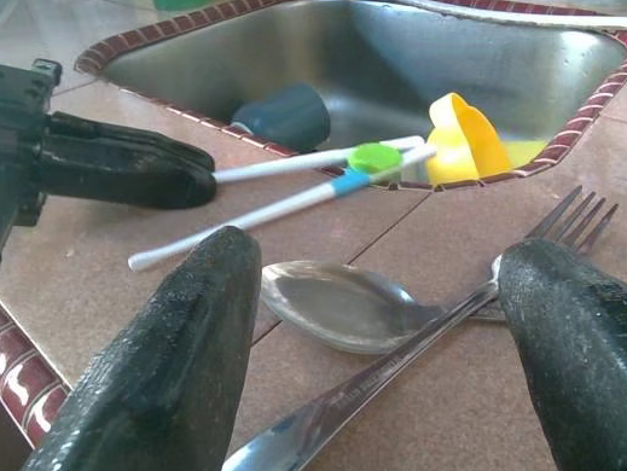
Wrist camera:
In the real scene, the spot at pixel column 301, row 354 and the spoon at column 338, row 306 are separated by twenty millimetres, point to point.
In the real scene, the spot at pixel column 23, row 286 and the spot at pixel column 255, row 272 are separated by one hundred forty-seven millimetres, point to point.
In the real scene, the spot at pixel column 399, row 225 and the spot at pixel column 609, row 420 are separated by one hundred forty-nine millimetres, point to point.
In the real scene, the spot at pixel column 447, row 411 and the spot at pixel column 562, row 455 are separated by sixty-six millimetres, point to point.
Checking the spot at pixel column 609, row 420 against the spoon at column 338, row 306, the one with less depth is the spot at pixel column 609, row 420.
The depth of the spot at pixel column 399, row 225 minus the depth of the spot at pixel column 562, row 455 comes out to one hundred thirty-two millimetres.
